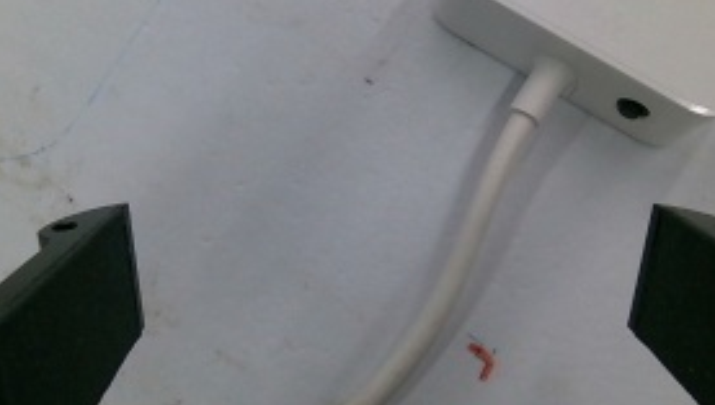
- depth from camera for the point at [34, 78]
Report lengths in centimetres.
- 18.9 centimetres
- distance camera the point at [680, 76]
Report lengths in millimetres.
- 150 millimetres
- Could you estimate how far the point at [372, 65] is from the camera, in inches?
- 7.3 inches
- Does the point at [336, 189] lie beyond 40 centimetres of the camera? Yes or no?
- No
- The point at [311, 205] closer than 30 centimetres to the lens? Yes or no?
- Yes
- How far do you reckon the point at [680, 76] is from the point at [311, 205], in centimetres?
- 10.8 centimetres
